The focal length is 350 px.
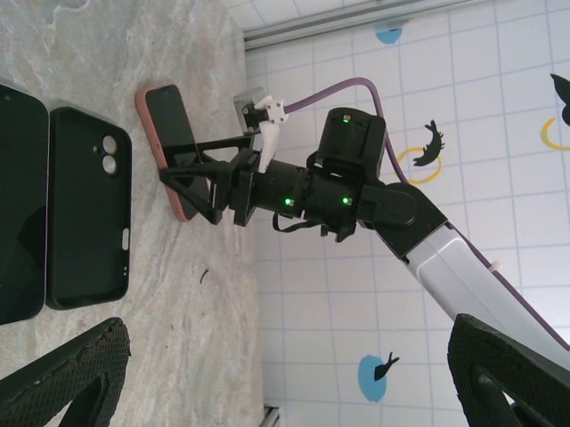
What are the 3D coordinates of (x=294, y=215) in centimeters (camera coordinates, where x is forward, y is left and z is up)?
(37.2, -1.1, -0.1)

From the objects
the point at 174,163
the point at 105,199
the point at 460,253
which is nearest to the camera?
the point at 105,199

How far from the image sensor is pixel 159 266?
36.2 cm

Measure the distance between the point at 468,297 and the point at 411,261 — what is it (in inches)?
2.39

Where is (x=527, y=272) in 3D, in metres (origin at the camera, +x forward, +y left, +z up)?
(0.571, -0.403, -0.095)

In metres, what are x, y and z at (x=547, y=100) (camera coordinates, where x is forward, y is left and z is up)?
(0.572, -0.436, 0.189)

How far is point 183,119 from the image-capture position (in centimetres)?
40.5

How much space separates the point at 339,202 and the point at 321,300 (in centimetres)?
35.7

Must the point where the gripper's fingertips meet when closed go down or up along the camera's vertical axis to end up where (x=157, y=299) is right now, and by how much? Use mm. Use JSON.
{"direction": "down", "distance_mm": 52}

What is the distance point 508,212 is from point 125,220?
587mm

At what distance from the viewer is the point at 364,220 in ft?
1.11

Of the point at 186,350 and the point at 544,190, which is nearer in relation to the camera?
the point at 186,350

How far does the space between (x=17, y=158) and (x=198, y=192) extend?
20.7cm

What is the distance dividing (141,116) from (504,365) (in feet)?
1.18

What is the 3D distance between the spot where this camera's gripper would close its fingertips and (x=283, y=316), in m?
0.61

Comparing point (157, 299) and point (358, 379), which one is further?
point (358, 379)

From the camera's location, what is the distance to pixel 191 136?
0.42 metres

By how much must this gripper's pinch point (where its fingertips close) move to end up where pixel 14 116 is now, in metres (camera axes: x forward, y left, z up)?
(0.122, 0.171, 0.095)

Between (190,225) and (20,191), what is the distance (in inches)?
8.41

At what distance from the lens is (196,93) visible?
46.2cm

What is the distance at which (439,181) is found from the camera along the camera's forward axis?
613 mm

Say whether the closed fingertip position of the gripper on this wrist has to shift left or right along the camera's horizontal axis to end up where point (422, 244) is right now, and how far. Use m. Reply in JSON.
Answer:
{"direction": "right", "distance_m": 0.130}

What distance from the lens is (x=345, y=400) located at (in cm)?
64.4

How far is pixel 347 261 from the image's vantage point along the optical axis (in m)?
0.65

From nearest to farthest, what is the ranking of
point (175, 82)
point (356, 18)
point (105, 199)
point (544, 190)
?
point (105, 199), point (175, 82), point (544, 190), point (356, 18)

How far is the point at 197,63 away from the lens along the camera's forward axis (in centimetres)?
47.2

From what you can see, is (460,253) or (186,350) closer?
(460,253)
